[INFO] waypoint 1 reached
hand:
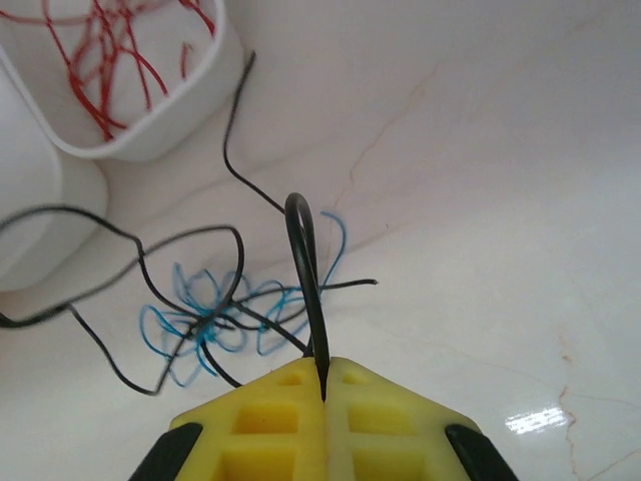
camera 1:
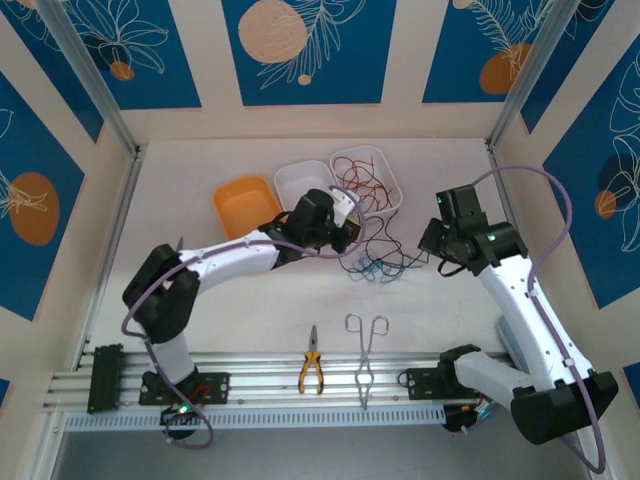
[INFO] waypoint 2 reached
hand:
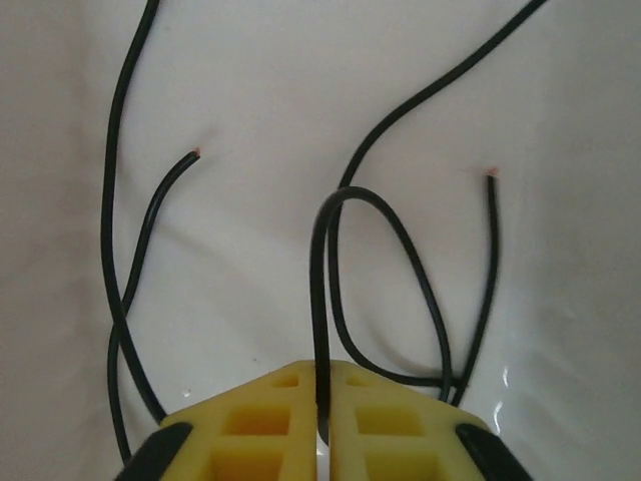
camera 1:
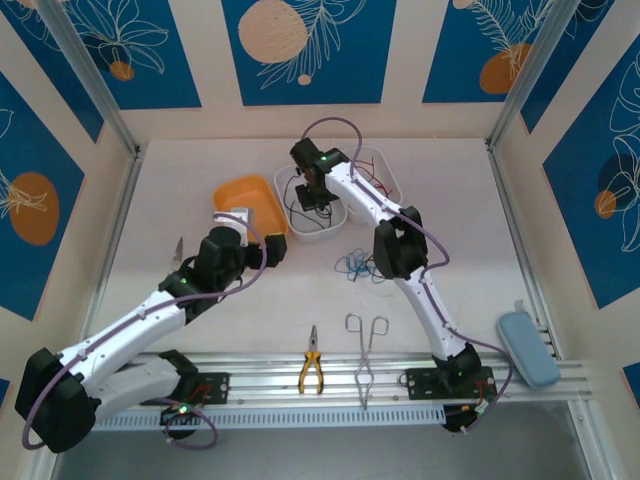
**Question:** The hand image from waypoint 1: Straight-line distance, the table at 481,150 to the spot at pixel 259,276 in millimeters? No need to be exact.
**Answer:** 189 mm

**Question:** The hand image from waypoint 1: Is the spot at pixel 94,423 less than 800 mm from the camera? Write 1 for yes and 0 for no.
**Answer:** 1

